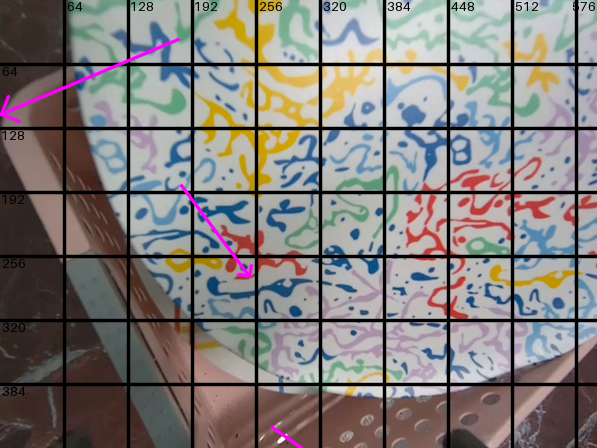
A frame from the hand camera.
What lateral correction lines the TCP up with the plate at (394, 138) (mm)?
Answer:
47mm to the right
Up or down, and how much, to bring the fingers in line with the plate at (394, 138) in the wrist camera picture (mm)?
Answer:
58mm up
